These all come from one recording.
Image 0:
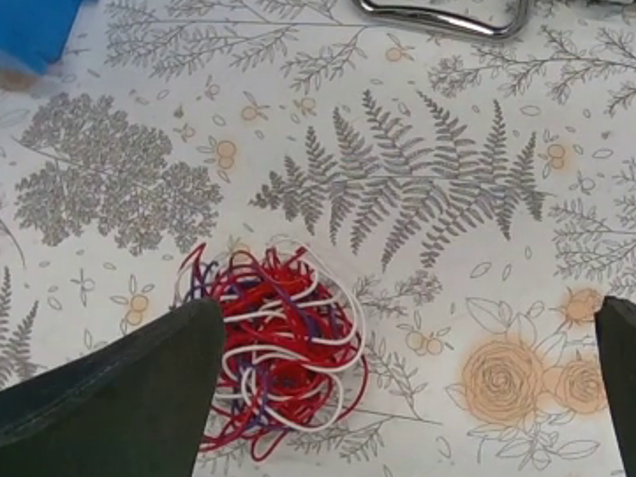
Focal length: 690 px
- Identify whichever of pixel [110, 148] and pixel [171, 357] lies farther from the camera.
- Pixel [110, 148]
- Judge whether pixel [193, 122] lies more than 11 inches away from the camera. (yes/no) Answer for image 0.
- Yes
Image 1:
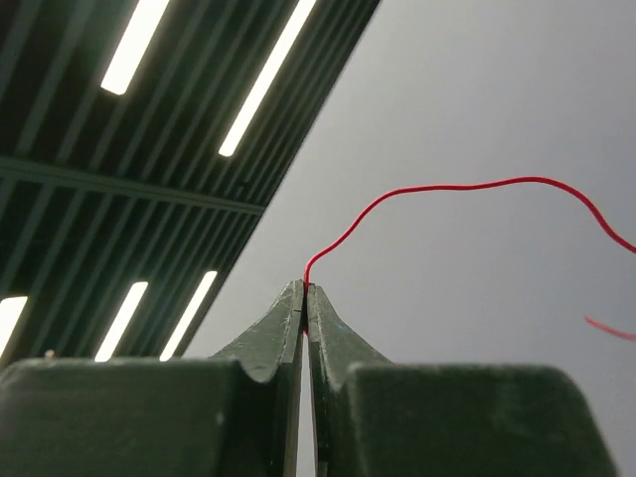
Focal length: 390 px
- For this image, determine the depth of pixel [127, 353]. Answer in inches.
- 101.0 inches
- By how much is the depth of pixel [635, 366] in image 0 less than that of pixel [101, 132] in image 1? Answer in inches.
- 58.6 inches
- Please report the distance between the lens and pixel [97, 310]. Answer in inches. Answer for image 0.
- 15.5 inches
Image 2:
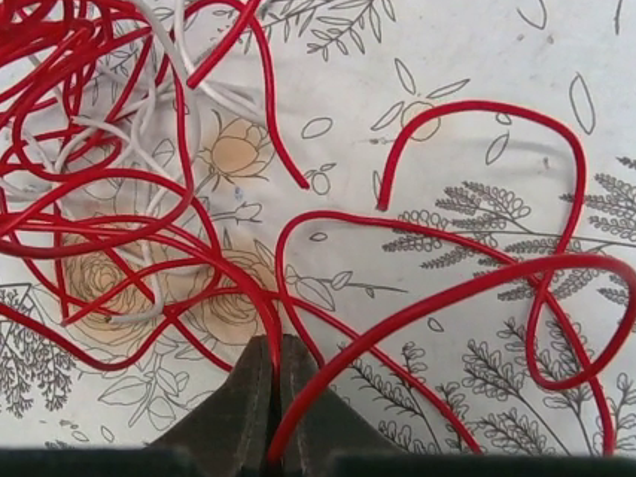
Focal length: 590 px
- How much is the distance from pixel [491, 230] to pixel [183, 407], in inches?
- 3.7 inches
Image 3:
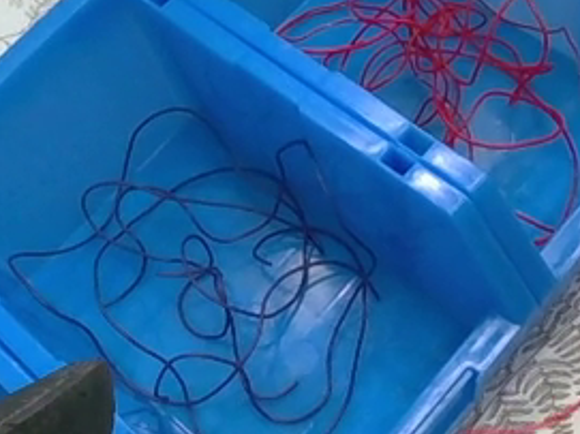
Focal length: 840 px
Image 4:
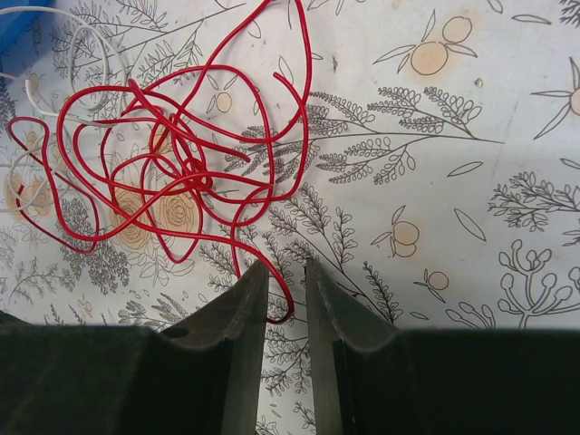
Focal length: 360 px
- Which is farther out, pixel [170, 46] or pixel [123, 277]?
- Pixel [123, 277]
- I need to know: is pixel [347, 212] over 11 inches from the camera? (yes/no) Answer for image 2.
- No
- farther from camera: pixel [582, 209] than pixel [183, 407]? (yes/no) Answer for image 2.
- No
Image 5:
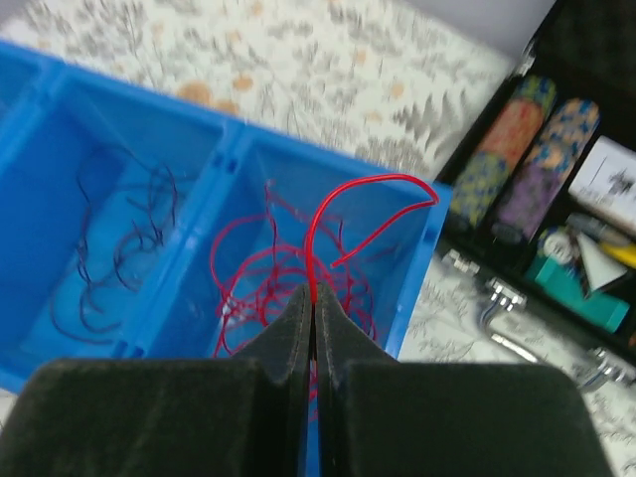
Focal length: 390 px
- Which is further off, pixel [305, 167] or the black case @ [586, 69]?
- The black case @ [586, 69]
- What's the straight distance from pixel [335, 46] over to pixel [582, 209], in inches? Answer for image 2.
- 2.7 inches
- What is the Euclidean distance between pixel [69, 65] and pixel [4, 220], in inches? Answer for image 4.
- 6.6 inches
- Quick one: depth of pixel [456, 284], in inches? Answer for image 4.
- 4.9 inches
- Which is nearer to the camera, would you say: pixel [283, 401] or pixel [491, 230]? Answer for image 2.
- Pixel [283, 401]
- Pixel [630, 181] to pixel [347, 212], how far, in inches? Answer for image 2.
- 2.5 inches
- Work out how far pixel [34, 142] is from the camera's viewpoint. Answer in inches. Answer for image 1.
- 56.1 inches
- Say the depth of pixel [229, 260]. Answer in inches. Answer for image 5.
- 12.2 inches
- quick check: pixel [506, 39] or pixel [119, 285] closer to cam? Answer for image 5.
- Pixel [119, 285]
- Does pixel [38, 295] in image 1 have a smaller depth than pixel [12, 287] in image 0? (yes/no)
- No
